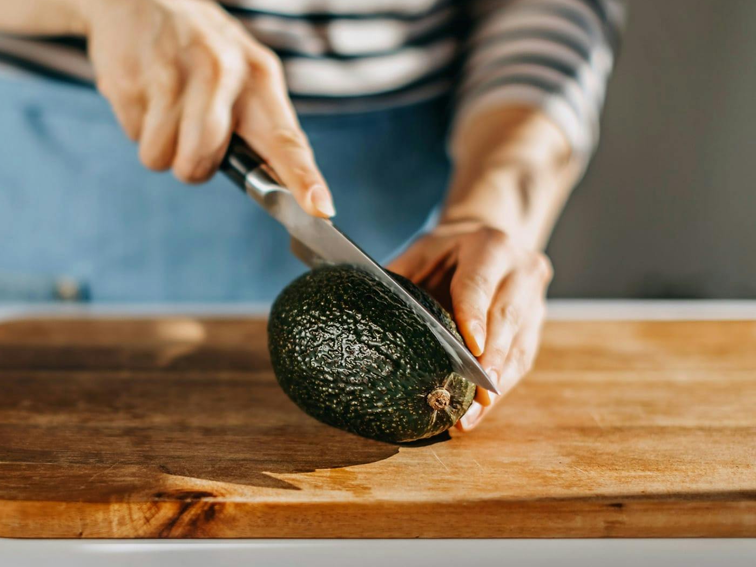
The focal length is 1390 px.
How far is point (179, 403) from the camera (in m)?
0.697
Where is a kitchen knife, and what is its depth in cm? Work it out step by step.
Position in the image: (334, 247)
Edge pixels: (226, 155), (498, 392)
Apparent size = sqrt((498 - 226)^2 + (392 - 155)^2) = 361 px
Physical size ≈ 18.0 cm
Depth = focal length * physical size / apparent size = 1390 * 18.0 / 361 = 69.3 cm
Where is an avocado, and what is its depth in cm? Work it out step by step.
Position in the image: (364, 357)
Edge pixels: (277, 298), (459, 417)
Apparent size = sqrt((459 - 277)^2 + (417 - 298)^2) = 217 px
Physical size ≈ 9.9 cm
Depth = focal length * physical size / apparent size = 1390 * 9.9 / 217 = 63.4 cm
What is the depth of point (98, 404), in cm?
69.6
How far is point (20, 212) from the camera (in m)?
0.899
